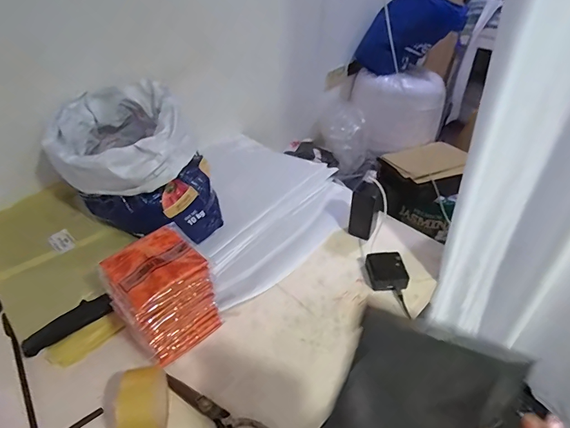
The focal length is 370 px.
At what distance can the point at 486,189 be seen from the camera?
26.74 inches

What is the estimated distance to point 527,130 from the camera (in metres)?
0.615

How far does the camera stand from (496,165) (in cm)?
65.0

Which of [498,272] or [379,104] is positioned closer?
[498,272]

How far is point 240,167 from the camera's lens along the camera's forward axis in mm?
1123

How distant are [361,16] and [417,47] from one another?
0.865 ft

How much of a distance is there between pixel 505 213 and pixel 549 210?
0.233 feet

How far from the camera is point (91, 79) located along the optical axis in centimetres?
76.8

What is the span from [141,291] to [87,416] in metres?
0.225

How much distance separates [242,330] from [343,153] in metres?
1.013

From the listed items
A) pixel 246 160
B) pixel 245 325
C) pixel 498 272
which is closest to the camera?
pixel 245 325

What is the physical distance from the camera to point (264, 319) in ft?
2.332

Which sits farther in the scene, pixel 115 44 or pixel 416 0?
pixel 416 0

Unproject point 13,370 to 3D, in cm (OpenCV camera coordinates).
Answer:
(-46.6, 27.0, 63.3)

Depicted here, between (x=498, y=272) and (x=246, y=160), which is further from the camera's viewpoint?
(x=246, y=160)

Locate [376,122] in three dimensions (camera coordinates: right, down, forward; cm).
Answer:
(38.6, -38.4, 154.8)

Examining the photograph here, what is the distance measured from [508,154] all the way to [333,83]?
1049mm

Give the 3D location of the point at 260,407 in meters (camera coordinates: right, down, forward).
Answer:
(-0.039, 0.314, 0.598)

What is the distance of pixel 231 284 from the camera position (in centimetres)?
76.3

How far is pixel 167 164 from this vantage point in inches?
28.60

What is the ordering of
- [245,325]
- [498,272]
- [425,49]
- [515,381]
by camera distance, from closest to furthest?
[515,381], [245,325], [498,272], [425,49]

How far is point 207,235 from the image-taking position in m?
0.861

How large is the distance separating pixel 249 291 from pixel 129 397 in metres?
0.290
